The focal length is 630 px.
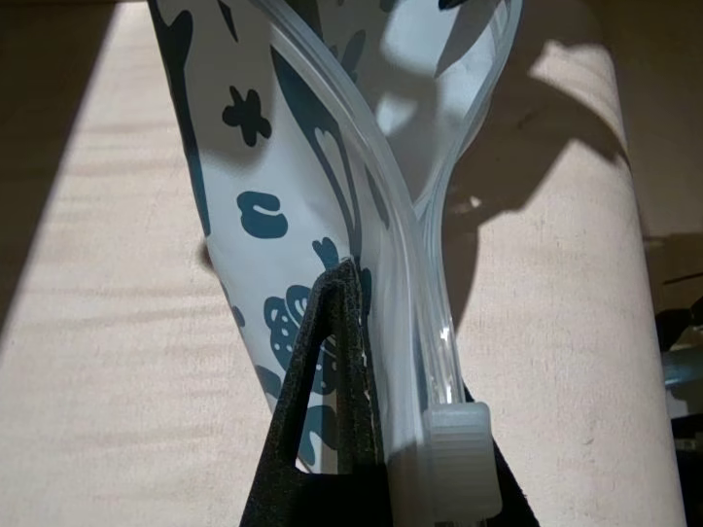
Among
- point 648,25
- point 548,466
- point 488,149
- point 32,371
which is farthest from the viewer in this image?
point 648,25

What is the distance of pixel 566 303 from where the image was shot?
194mm

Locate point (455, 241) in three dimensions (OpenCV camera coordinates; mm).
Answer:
(33, -7, 206)

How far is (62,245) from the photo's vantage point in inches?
8.48

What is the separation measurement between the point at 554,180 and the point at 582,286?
4.0cm

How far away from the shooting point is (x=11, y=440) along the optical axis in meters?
0.18

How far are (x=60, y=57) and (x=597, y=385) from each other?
0.24m

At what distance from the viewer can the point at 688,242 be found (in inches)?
41.30

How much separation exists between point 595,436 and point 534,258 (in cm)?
5.7

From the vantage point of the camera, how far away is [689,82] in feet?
4.00

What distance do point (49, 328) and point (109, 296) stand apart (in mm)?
22

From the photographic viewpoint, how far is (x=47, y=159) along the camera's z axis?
23.6cm

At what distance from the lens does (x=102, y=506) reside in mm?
169

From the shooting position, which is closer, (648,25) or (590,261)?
(590,261)

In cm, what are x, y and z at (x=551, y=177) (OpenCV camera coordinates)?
(6.6, -2.8, 21.7)

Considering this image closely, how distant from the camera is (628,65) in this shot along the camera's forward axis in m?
1.25

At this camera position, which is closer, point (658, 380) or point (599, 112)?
point (658, 380)

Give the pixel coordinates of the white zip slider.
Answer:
(458, 457)
